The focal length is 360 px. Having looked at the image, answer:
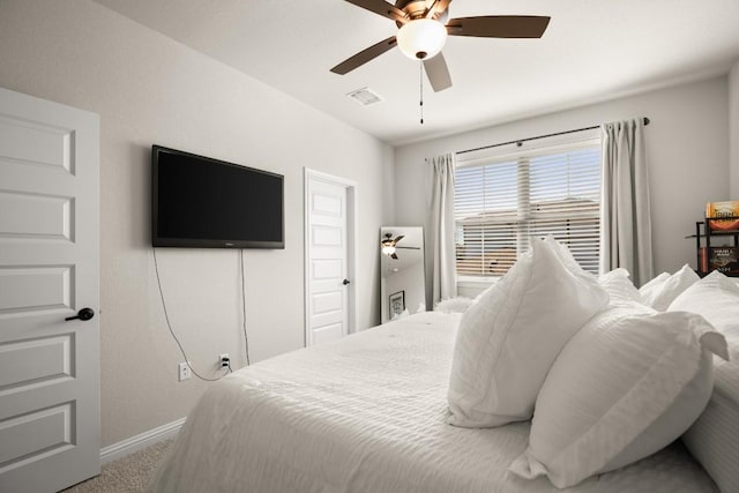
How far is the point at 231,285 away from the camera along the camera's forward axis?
2904mm

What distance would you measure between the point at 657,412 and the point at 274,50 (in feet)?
9.75

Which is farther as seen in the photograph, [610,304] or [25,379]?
[25,379]

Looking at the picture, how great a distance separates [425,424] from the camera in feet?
3.27

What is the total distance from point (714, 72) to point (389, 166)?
3.30 m

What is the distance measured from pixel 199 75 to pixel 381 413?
277 cm

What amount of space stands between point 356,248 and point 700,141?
135 inches

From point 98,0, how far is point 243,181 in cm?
137

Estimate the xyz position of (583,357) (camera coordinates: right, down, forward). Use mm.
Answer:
(479, 248, 801)

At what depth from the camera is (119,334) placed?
2.23m

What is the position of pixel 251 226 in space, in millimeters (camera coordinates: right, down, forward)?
(-995, -165, 3014)

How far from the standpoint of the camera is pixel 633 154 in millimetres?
3434

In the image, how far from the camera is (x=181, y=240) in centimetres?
251

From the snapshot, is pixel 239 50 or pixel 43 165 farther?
pixel 239 50

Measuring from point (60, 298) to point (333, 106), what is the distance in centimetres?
280

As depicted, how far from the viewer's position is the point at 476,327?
0.98 meters

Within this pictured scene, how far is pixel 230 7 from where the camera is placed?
2.24m

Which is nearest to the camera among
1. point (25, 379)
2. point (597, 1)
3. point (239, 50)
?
point (25, 379)

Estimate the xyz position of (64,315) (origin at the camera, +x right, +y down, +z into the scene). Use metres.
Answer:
(-1.63, 0.37, 1.91)

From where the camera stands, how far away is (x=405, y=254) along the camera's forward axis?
4594 millimetres

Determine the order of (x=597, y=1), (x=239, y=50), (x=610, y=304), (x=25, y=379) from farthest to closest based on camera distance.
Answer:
(x=239, y=50), (x=597, y=1), (x=25, y=379), (x=610, y=304)

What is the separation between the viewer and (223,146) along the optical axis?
2.88 metres

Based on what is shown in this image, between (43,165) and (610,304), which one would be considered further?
(43,165)
